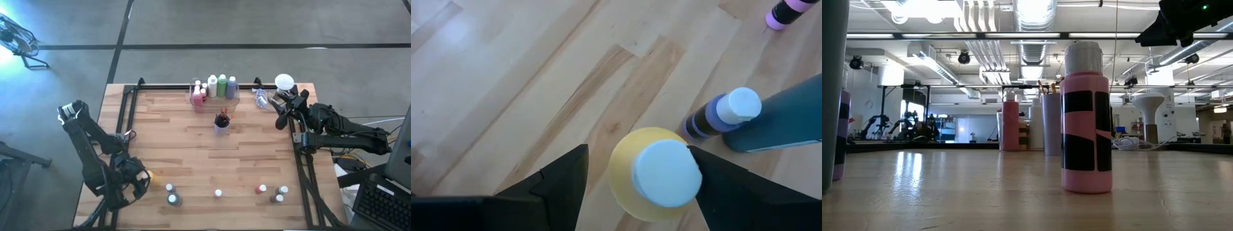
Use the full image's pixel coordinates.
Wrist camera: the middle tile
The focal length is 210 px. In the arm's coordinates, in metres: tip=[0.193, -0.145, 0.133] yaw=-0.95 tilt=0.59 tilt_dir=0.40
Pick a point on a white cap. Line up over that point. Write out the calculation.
White cap: at (659, 173)
Spot straight below the gripper: (637, 153)
Error right in the picture ≈ 0.003 m
Error up in the picture ≈ -0.010 m
Picture right, in the arm's axes = (cos(yaw), sin(yaw)) = (cos(-0.95), sin(-0.95)) = (0.582, -0.813)
Picture up, in the arm's axes = (-sin(yaw), cos(yaw)) = (0.813, 0.582)
Move = error right * picture right + error up * picture up = 0.003 * (0.582, -0.813) + (-0.010) * (0.813, 0.582) = (-0.006, -0.008) m
Target = tip + move = (0.193, -0.145) + (-0.006, -0.008) = (0.187, -0.153) m
Distance to move = sqrt((-0.006)^2 + (-0.008)^2) = 0.010 m
Lined up before moving (within 0.02 m)? 0.010 < 0.02, so yes
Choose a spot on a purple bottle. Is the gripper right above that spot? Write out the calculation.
Purple bottle: at (720, 118)
Spot straight below the gripper: (637, 153)
Error right in the picture ≈ 0.086 m
Error up in the picture ≈ 0.032 m
Picture right, in the arm's axes = (cos(yaw), sin(yaw)) = (cos(-0.95), sin(-0.95)) = (0.582, -0.813)
Picture up, in the arm's axes = (-sin(yaw), cos(yaw)) = (0.813, 0.582)
Move = error right * picture right + error up * picture up = 0.086 * (0.582, -0.813) + 0.032 * (0.813, 0.582) = (0.076, -0.051) m
Target = tip + move = (0.193, -0.145) + (0.076, -0.051) = (0.269, -0.196) m
Distance to move = sqrt(0.076^2 + (-0.051)^2) = 0.092 m
Lined up (within 0.02 m)? 0.092 >= 0.02, so no
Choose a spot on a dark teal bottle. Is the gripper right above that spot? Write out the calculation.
Dark teal bottle: at (777, 122)
Spot straight below the gripper: (637, 153)
Error right in the picture ≈ 0.134 m
Error up in the picture ≈ 0.029 m
Picture right, in the arm's axes = (cos(yaw), sin(yaw)) = (cos(-0.95), sin(-0.95)) = (0.582, -0.813)
Picture up, in the arm's axes = (-sin(yaw), cos(yaw)) = (0.813, 0.582)
Move = error right * picture right + error up * picture up = 0.134 * (0.582, -0.813) + 0.029 * (0.813, 0.582) = (0.102, -0.092) m
Target = tip + move = (0.193, -0.145) + (0.102, -0.092) = (0.295, -0.237) m
Distance to move = sqrt(0.102^2 + (-0.092)^2) = 0.137 m
Lined up (within 0.02 m)? 0.137 >= 0.02, so no
